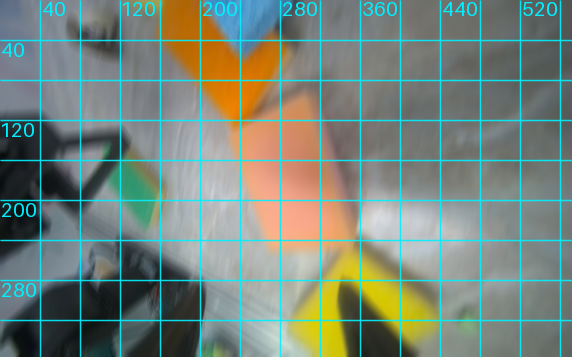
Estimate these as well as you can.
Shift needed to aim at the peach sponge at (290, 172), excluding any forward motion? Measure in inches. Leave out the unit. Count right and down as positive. 0.6, -1.1
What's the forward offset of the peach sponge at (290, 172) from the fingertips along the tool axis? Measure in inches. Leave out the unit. 2.6
